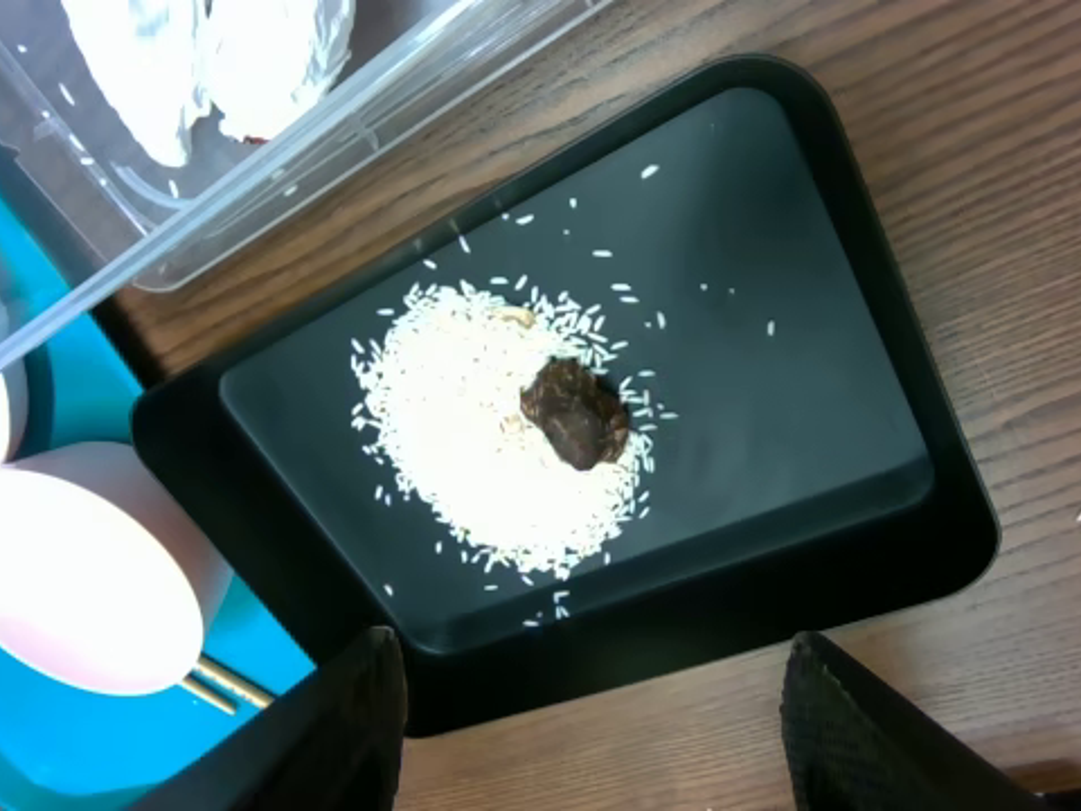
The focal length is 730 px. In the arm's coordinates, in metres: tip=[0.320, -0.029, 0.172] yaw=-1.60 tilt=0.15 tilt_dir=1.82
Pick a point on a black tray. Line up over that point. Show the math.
Black tray: at (818, 526)
Where the gripper would land: (668, 273)
Gap right in the picture ≈ 0.063 m
Gap up in the picture ≈ -0.099 m
Picture right, in the arm's axes = (cos(yaw), sin(yaw)) = (cos(-1.60), sin(-1.60)) = (-0.029, -1.000)
Picture up, in the arm's axes = (-sin(yaw), cos(yaw)) = (1.000, -0.029)
Move = gap right * picture right + gap up * picture up = 0.063 * (-0.029, -1.000) + (-0.099) * (1.000, -0.029) = (-0.101, -0.060) m
Target = tip + move = (0.320, -0.029) + (-0.101, -0.060) = (0.219, -0.089) m
Distance to move = sqrt((-0.101)^2 + (-0.060)^2) = 0.117 m
Lined up already (within 0.02 m)? 0.117 >= 0.02, so no
